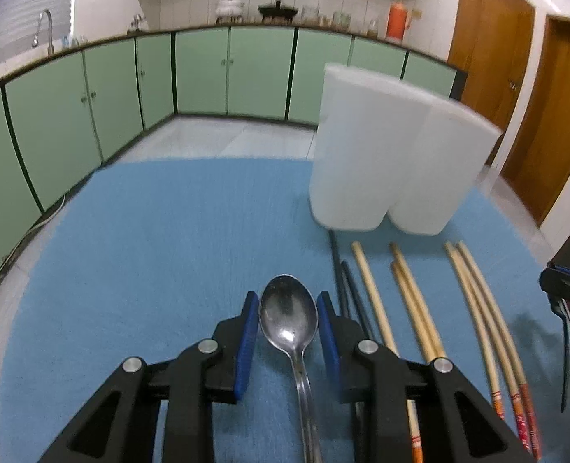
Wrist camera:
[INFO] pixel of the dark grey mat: Not found.
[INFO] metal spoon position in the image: (288,319)
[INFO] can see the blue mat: True.
